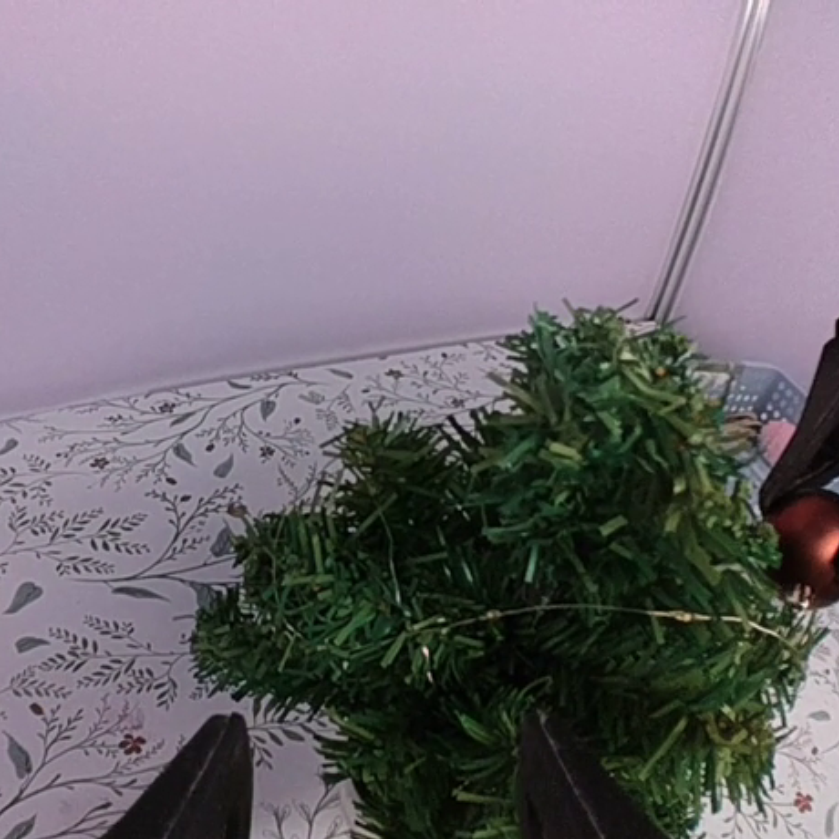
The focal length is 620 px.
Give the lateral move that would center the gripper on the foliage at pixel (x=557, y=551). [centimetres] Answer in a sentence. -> The horizontal offset in the image from the tool tip to the foliage at pixel (x=557, y=551) is 4.2 cm to the right.
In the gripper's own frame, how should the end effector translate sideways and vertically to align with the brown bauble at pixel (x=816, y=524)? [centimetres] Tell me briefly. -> It's 16.1 cm to the right and 2.7 cm down.
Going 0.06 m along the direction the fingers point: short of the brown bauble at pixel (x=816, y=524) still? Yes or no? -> Yes
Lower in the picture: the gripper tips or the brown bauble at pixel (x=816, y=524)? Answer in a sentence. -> In the picture, the gripper tips appear lower than the brown bauble at pixel (x=816, y=524).
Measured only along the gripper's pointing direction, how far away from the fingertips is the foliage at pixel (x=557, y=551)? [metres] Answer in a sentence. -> The remaining forward travel before the fingers are even with the foliage at pixel (x=557, y=551) is 0.059 m.
